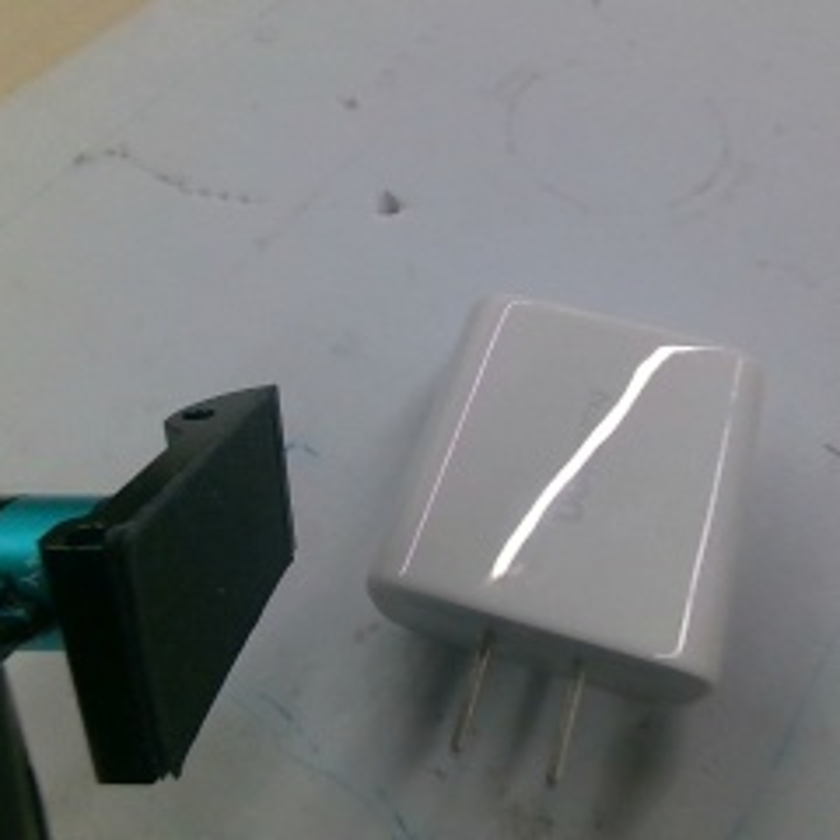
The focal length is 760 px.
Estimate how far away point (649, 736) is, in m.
0.112
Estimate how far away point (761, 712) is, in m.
0.114
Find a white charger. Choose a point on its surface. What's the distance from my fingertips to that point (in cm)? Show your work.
Where the fingertips would meet: at (583, 470), depth ≈ 11.4 cm
White charger: at (558, 565), depth ≈ 9.6 cm
Ahead = object depth − fingertip depth = 9.6 − 11.4 = -1.8 cm
Right of the fingertips ≈ -0.5 cm
Down from the fingertips ≈ 1.1 cm
Total distance = √(ahead² + right² + down²) = √((-1.8)² + (-0.5)² + 1.1²) = 2.2 cm
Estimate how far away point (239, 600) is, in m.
0.086
